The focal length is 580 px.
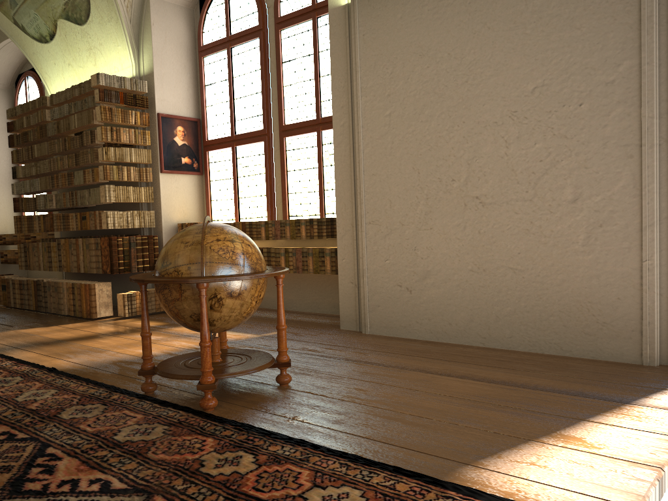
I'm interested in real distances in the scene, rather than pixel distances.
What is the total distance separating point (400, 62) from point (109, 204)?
656 cm

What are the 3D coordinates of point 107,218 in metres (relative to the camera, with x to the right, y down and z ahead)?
(-3.55, -0.68, 9.06)

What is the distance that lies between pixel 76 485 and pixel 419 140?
15.7 ft

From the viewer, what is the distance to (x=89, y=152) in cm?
928

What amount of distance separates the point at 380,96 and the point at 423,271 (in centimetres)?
206

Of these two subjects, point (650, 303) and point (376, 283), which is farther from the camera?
point (376, 283)

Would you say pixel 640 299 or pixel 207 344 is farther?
pixel 640 299

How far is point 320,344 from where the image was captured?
6.48 m

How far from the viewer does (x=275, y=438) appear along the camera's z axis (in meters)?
3.56

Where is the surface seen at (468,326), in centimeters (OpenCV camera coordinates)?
(143, 68, 614)

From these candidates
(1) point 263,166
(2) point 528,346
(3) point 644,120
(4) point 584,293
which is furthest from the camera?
(1) point 263,166

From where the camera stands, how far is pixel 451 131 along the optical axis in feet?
20.0

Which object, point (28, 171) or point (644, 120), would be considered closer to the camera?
point (644, 120)

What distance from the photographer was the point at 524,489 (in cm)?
282

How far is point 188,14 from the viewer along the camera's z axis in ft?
33.3

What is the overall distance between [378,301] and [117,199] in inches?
190

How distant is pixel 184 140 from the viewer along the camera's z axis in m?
10.1

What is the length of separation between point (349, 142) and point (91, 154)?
182 inches

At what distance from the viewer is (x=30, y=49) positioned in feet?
37.6

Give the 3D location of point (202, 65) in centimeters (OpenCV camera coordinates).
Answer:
(-230, -344, 1013)

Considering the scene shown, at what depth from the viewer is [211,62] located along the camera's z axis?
10049mm

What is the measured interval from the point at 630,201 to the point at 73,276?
10419 millimetres

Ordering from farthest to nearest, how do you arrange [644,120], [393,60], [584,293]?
1. [393,60]
2. [584,293]
3. [644,120]
